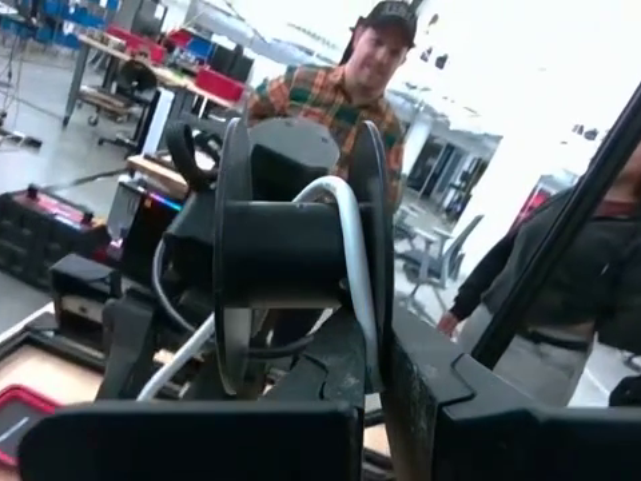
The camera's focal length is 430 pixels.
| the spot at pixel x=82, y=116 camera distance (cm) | 531 |
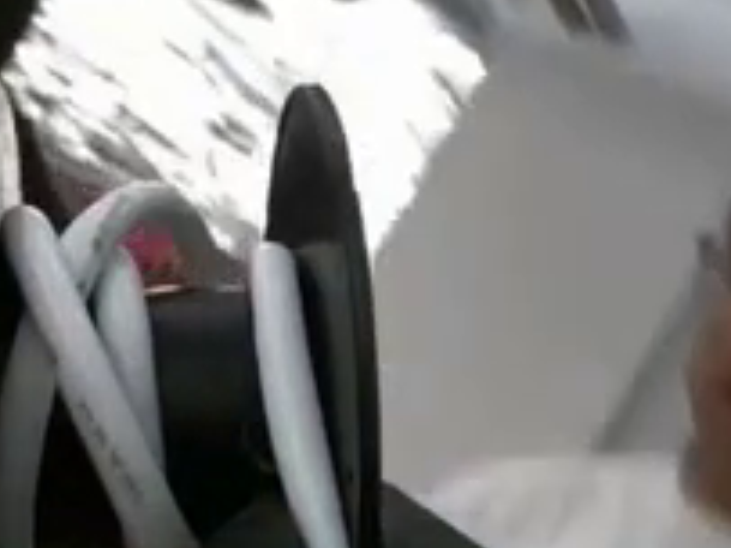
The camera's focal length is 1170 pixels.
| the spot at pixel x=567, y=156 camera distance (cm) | 330 |
